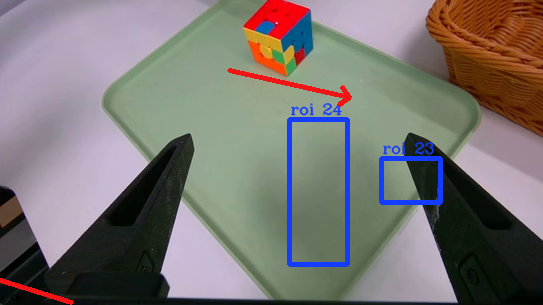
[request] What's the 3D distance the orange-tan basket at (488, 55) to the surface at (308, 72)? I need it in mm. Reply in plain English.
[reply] approx 178 mm
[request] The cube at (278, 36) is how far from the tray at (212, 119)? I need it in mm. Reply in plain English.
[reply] The distance is about 119 mm.
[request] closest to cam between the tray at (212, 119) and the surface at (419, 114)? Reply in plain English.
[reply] The surface at (419, 114).
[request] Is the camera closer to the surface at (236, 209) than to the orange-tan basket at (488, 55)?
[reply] Nope.
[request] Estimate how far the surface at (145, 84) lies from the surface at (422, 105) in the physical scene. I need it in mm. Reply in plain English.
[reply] That's roughly 346 mm.
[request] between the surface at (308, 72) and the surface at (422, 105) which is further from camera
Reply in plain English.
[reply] Farther: the surface at (308, 72)
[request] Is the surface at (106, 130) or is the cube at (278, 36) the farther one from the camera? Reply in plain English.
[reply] My answer is the surface at (106, 130).
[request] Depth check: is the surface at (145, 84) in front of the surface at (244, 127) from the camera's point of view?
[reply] Nope.
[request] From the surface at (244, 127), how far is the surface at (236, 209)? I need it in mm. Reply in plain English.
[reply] Roughly 95 mm.
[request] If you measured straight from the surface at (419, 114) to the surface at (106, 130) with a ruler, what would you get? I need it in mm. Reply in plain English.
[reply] My estimate is 371 mm.
